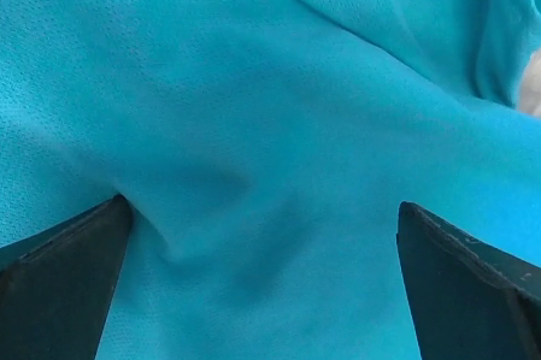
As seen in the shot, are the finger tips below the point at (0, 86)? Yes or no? yes
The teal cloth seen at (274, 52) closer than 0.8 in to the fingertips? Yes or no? no
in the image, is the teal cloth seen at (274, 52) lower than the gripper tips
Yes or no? no
